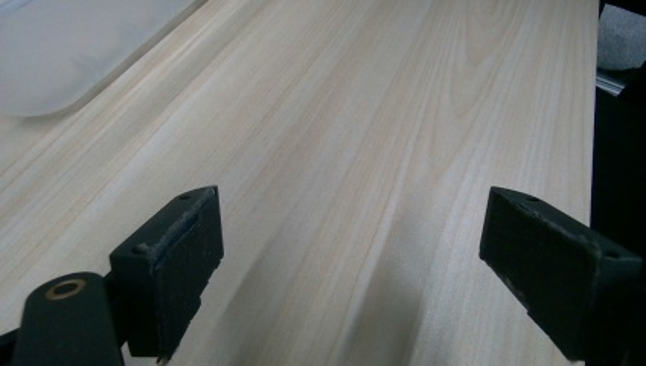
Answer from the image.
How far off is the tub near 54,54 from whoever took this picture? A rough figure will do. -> About 0.12 m.
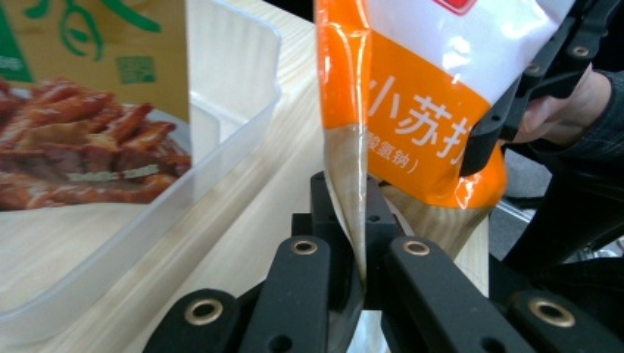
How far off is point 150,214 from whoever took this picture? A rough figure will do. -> About 0.16 m.
